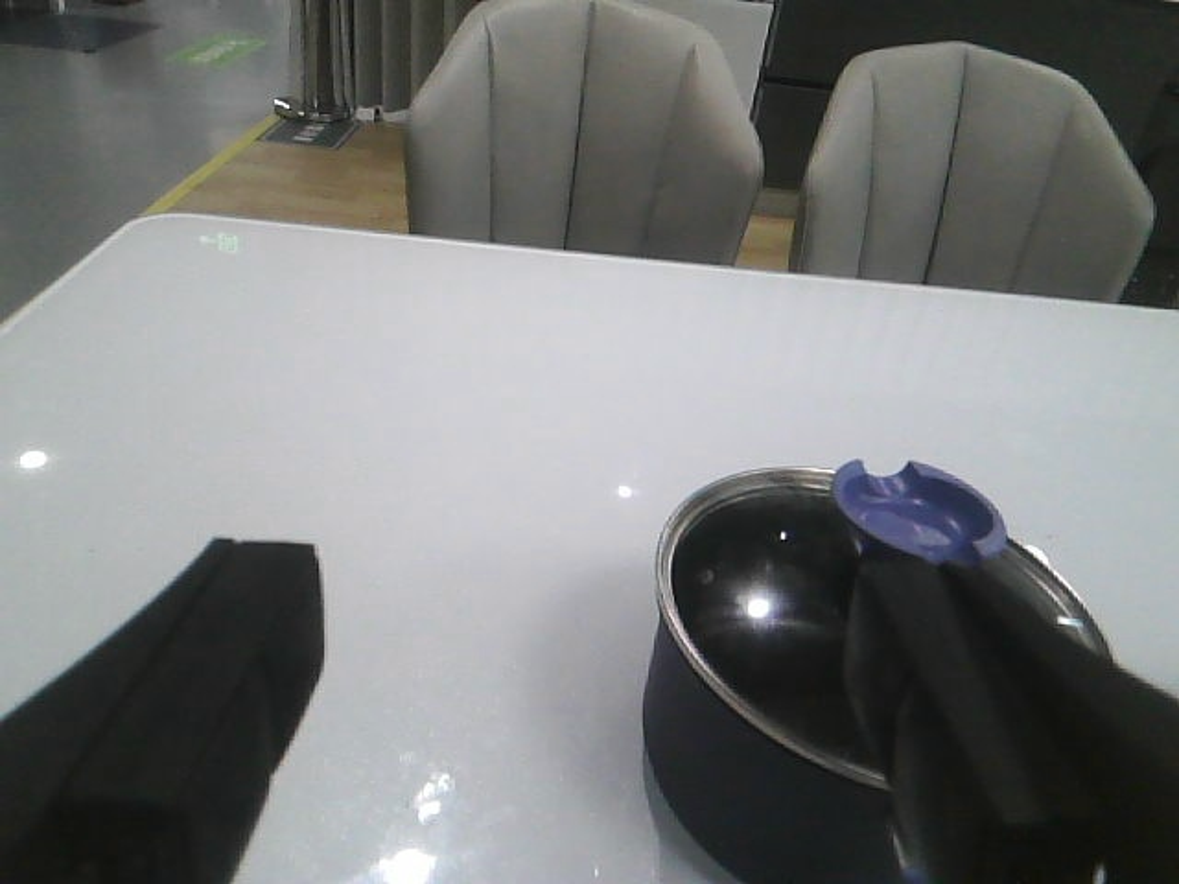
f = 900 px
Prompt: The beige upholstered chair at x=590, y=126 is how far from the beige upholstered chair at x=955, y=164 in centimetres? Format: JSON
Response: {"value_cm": 52.2}

